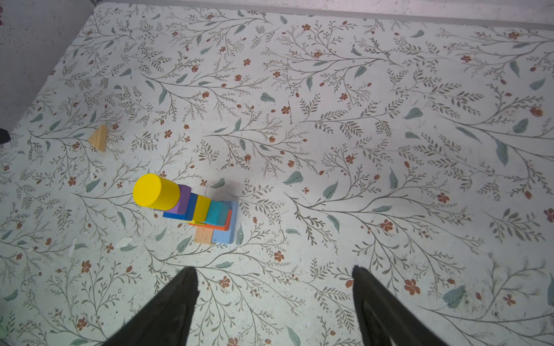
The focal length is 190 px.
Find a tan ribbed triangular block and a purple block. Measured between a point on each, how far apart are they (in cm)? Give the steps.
Tan ribbed triangular block: pixel (97, 139), depth: about 38.6 cm
Purple block: pixel (179, 209), depth: about 20.6 cm
Gap across the image: about 27.1 cm
Depth gap = 38.6 - 20.6 = 18.0 cm
Straight-line distance = sqrt(gap across the image^2 + depth gap^2) = sqrt(27.1^2 + 18.0^2) = 32.5 cm
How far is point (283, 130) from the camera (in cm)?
35.0
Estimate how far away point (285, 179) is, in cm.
32.3
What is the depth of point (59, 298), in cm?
31.5
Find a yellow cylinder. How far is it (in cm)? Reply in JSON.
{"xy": [156, 192], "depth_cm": 17.8}
